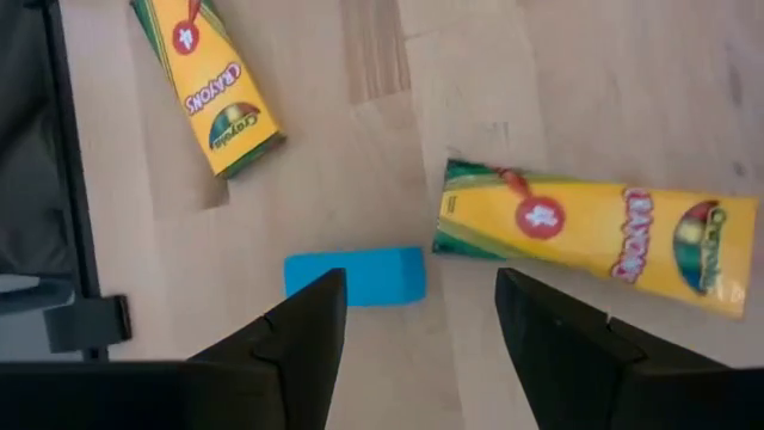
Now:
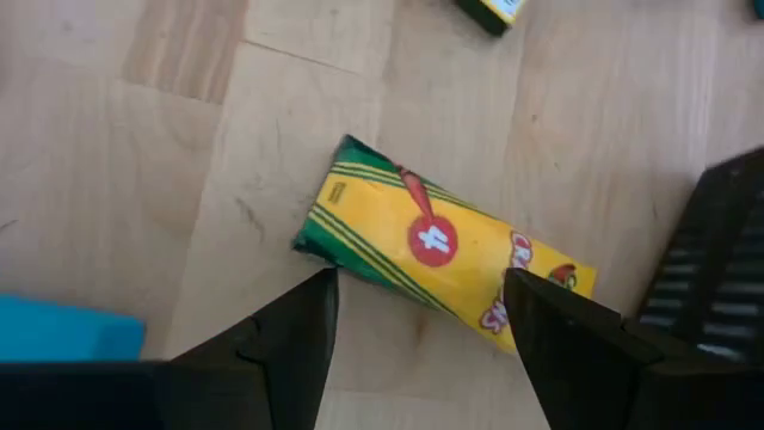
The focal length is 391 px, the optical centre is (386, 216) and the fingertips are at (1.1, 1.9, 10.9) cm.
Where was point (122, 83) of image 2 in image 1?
[352, 107]
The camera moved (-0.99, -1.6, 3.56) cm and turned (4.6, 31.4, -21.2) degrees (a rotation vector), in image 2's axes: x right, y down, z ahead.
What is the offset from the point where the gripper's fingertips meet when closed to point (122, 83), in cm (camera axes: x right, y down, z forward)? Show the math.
Same point in image 1: (352, 107)
Lens distortion: small, but the parallax is too slight for a reliable depth
Estimated depth ≈ 11.0 cm
Right of the camera ≈ -7.6 cm
Down from the camera ≈ -3.8 cm
From the fingertips = (right, down, depth) − fingertips = (-7.6, -3.8, 11.0) − (1.1, 1.9, 10.9) = (-8.7, -5.7, 0.1) cm
Between the fingers? no
